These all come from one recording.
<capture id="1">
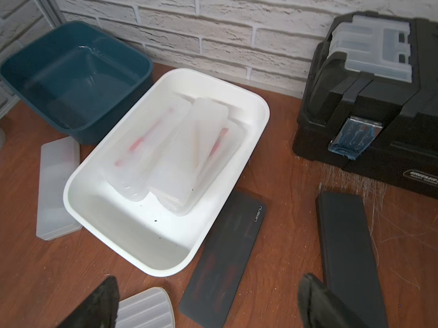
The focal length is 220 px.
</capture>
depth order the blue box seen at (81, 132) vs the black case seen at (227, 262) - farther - the blue box
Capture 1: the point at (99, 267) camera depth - 14.0 in
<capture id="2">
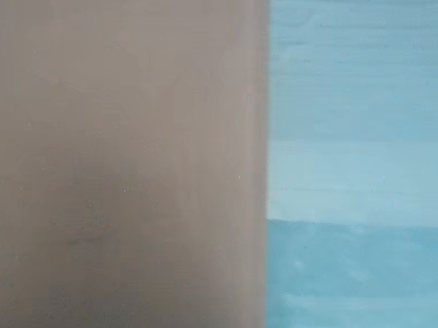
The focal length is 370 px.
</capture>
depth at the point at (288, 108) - 4.9 in
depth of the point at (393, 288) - 5.1 in
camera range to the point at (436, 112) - 5.3 in
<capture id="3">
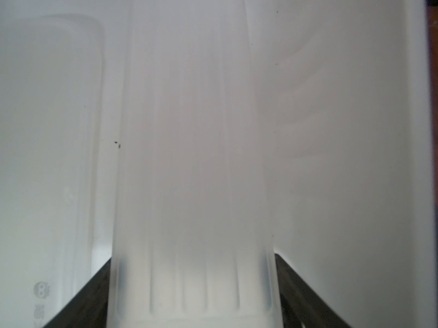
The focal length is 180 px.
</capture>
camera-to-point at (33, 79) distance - 4.3 in
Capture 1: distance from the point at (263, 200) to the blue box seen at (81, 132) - 14.8 in
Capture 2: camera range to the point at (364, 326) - 5.0 in
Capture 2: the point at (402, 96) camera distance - 5.2 in
